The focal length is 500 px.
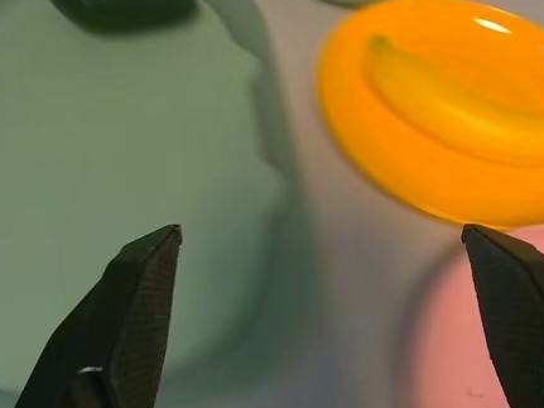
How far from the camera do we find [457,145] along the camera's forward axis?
300mm

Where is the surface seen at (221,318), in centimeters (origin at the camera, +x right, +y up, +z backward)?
(-2.5, -5.6, -24.3)

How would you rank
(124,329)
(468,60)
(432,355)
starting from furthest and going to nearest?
(468,60) > (432,355) > (124,329)

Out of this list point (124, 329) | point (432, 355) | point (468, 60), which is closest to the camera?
point (124, 329)

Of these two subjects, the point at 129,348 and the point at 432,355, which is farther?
the point at 432,355

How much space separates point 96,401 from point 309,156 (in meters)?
0.23

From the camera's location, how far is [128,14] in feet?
1.05

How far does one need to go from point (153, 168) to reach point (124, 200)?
26 millimetres

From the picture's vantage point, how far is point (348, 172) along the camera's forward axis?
0.968ft

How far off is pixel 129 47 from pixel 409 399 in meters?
0.28

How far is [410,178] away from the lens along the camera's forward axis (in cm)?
28.7

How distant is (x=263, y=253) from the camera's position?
0.862 feet

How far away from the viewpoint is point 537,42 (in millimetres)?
348

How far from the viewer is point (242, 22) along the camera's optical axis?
36.2cm

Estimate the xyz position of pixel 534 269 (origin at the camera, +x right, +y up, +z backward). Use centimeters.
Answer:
(5.2, -1.3, -9.6)

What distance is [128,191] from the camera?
0.28 m

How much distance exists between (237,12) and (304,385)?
26.8cm

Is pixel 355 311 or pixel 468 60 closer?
pixel 355 311

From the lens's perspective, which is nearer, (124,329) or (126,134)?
(124,329)

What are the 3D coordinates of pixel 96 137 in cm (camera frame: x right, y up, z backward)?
(-10.4, 4.0, -29.8)

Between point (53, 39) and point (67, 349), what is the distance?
0.31 m

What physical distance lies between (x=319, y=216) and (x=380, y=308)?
0.06 metres

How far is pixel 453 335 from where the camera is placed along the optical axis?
23.5 cm
